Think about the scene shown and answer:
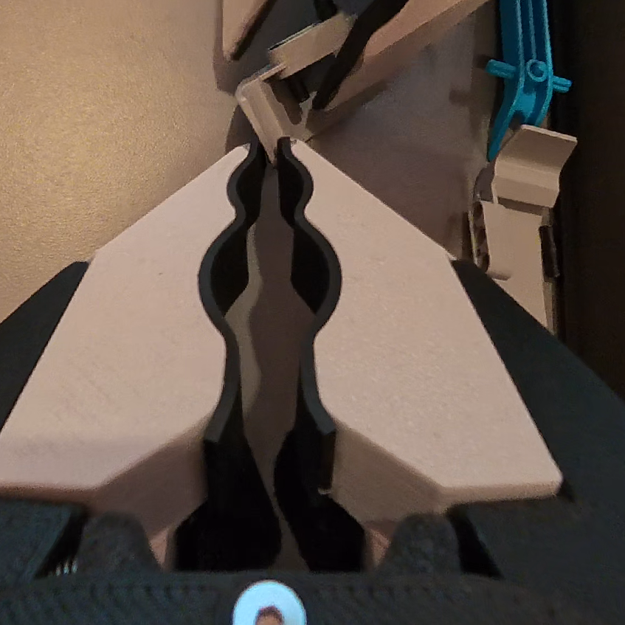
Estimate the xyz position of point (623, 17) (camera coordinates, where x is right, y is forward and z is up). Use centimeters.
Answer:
(9.7, 18.0, 9.4)

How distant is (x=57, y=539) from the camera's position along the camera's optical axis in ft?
0.203

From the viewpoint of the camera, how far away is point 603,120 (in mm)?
180

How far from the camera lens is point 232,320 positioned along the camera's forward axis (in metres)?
0.156

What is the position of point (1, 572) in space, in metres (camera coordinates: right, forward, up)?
(-0.030, 0.059, -0.024)

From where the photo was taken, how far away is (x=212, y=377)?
7.8 cm

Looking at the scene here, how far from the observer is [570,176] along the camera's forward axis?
0.184m

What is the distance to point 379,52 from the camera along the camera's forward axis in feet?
0.431

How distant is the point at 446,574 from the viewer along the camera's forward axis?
62 millimetres

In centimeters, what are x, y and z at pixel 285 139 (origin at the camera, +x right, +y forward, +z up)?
(-0.7, 13.7, 4.2)

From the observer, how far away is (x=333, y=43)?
0.474 feet

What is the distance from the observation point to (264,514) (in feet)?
0.515
